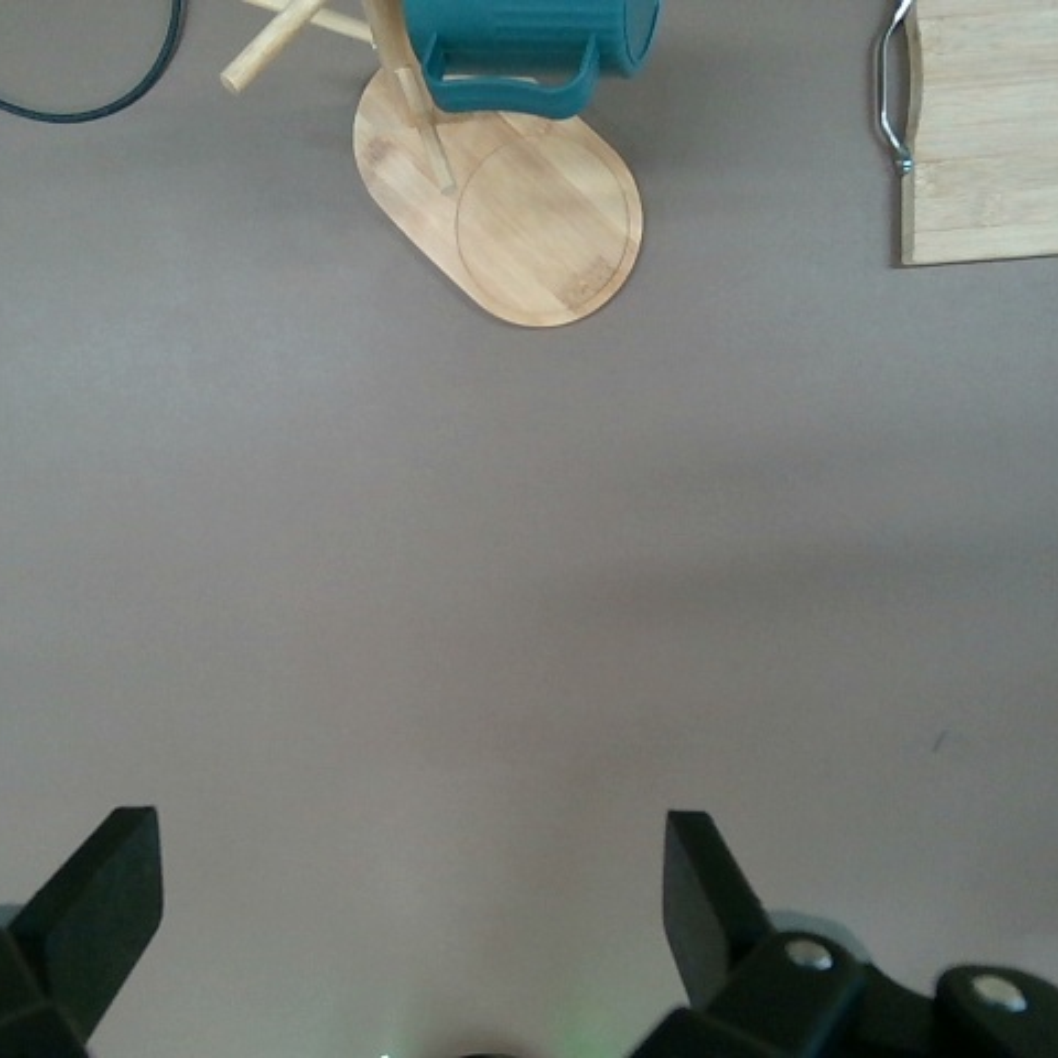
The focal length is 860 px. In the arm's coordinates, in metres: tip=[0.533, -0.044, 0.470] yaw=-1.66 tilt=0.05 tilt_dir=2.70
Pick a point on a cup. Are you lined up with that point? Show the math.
Cup: pixel (536, 45)
Going straight down, the gripper lands at: (463, 536)
Error right in the image ≈ 0.040 m
Error up in the image ≈ 0.245 m
Image right, in the arm's axes = (cos(yaw), sin(yaw)) = (cos(-1.66), sin(-1.66)) = (-0.089, -0.996)
Image up, in the arm's axes = (-sin(yaw), cos(yaw)) = (0.996, -0.089)
Move = error right * image right + error up * image up = 0.040 * (-0.089, -0.996) + 0.245 * (0.996, -0.089) = (0.240, -0.062) m
Target = tip + move = (0.533, -0.044) + (0.240, -0.062) = (0.773, -0.106) m
Length of the move = sqrt(0.240^2 + (-0.062)^2) = 0.248 m
Lined up (within 0.02 m)? 0.248 >= 0.02, so no
